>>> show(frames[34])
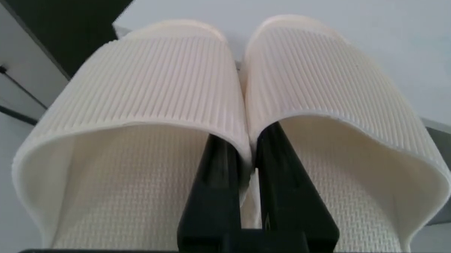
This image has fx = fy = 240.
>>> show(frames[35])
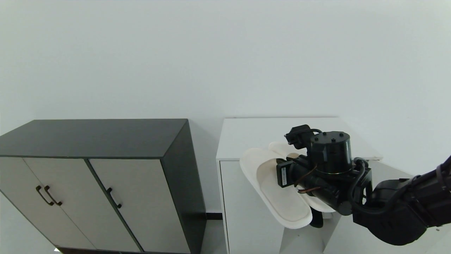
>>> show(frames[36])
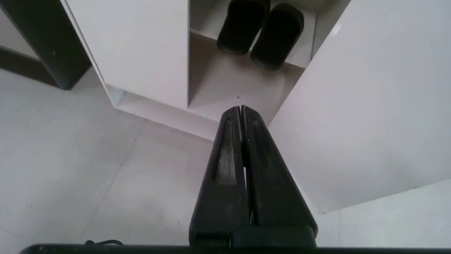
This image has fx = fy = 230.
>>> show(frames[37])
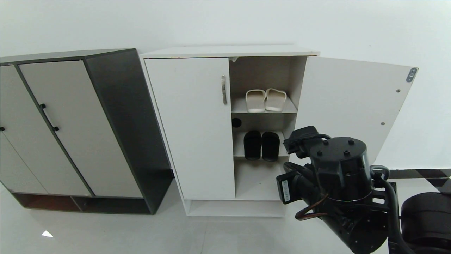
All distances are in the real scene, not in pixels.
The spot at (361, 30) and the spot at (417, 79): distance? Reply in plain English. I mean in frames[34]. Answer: Straight line: 0.092 m.
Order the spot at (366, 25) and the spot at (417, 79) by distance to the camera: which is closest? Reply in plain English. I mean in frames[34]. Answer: The spot at (417, 79) is in front.
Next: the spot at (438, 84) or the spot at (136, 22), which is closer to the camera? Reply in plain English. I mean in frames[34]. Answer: It looks like the spot at (438, 84) is nearer.
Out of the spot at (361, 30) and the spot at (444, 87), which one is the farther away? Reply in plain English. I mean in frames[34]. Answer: It would be the spot at (361, 30).
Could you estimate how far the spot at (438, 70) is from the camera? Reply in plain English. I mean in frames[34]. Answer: The camera is 0.282 m from the spot at (438, 70).
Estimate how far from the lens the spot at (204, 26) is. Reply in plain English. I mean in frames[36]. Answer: It's roughly 0.510 m from the lens.
